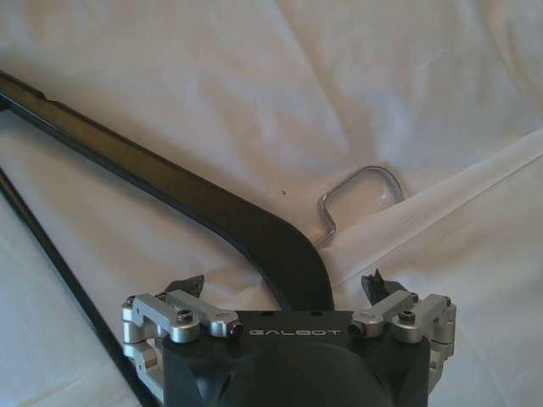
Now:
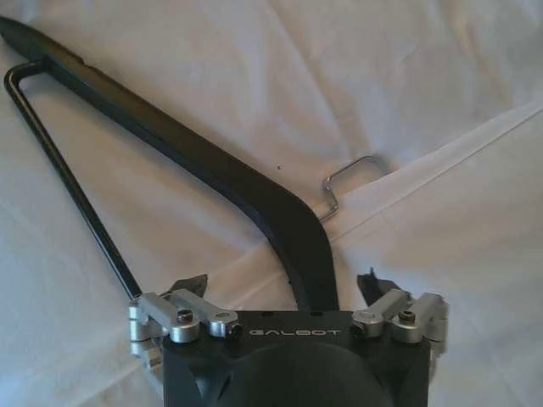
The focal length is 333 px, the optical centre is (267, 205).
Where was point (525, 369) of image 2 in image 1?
out of view
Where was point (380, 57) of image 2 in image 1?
[401, 64]
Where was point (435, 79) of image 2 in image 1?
[464, 89]
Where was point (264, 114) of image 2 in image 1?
[265, 130]
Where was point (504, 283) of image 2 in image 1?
[532, 331]
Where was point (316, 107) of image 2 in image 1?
[324, 121]
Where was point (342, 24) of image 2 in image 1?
[358, 26]
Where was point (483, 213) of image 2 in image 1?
[511, 247]
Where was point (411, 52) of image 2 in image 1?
[438, 58]
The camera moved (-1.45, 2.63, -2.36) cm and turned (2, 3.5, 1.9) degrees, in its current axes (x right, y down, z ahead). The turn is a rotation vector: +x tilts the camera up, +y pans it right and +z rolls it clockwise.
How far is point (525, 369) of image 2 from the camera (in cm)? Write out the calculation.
In image 1: out of view, so can't triangulate
Estimated depth: about 23.4 cm
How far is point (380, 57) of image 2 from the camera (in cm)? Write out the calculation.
In image 1: (401, 64)
Lens distortion: small
Corrected for the turn = (401, 64) rotated by (-2, -3.5, -1.9) degrees = (372, 77)
Disparity in y = 77 - 57 = 20 px
Pixels from centre = 77 - 205 = -128 px
Depth = (focal length * move down - pixels from centre * move ahead) / disparity = (333 * 2.63 - (-128) * (-2.36)) / 20 = (875.79 - 302.08) / 20 = 573.71 / 20 = 28.7 cm
